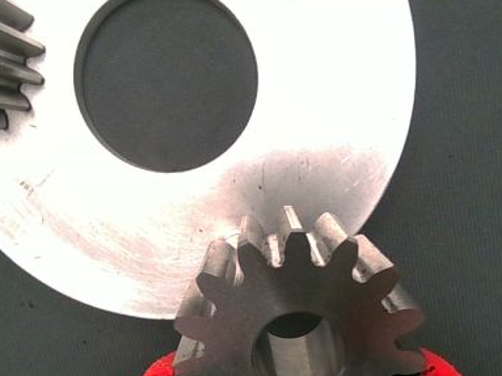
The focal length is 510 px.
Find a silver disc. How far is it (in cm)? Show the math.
Position in the image: (317, 150)
Endpoints: (13, 113), (406, 128)
Size in the image = sqrt((406 - 13)^2 + (128 - 113)^2) = 393 px
Physical size: about 10.8 cm
Depth = focal length * physical size / size in the image = 510 * 10.8 / 393 = 14.0 cm
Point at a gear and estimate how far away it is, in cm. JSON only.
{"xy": [291, 307], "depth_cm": 8.1}
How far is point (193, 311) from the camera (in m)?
0.08
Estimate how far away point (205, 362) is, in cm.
8.3
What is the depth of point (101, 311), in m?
0.15
